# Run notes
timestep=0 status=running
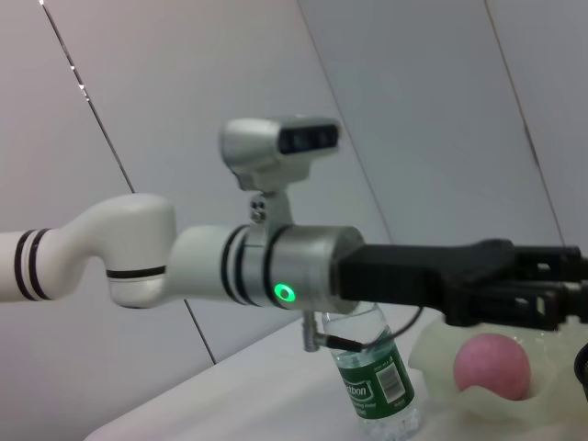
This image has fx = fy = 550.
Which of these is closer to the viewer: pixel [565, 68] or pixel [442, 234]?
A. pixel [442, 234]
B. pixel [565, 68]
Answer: B
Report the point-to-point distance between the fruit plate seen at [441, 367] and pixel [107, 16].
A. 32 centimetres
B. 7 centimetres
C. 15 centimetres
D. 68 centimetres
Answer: D
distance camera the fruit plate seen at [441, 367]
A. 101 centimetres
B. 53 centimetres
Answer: B
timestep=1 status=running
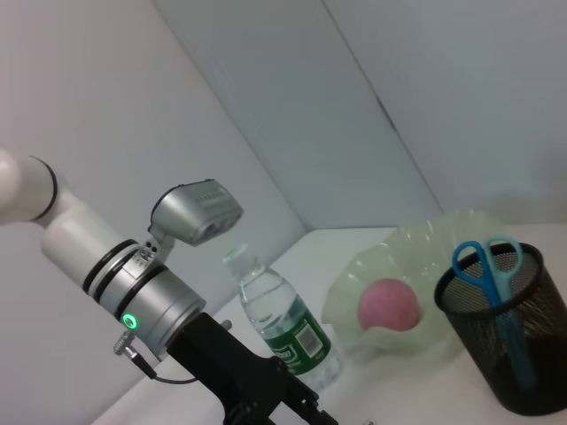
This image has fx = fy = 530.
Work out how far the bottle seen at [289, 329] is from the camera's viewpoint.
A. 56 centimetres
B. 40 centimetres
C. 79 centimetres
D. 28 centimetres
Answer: A
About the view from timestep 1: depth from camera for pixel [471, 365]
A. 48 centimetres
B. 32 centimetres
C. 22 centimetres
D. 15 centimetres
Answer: A
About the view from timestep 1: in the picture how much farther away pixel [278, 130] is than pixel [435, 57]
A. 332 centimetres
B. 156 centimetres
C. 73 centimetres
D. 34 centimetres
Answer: D
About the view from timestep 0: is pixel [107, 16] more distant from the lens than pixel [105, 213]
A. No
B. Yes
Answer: B
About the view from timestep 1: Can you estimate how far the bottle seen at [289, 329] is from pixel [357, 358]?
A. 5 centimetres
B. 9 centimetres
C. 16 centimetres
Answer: B
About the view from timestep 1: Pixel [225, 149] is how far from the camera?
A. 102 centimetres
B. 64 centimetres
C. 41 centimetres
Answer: A
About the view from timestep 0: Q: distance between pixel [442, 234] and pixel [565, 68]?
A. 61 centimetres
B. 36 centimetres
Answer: B
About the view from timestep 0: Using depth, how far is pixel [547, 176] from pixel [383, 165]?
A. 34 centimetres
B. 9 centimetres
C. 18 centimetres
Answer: A
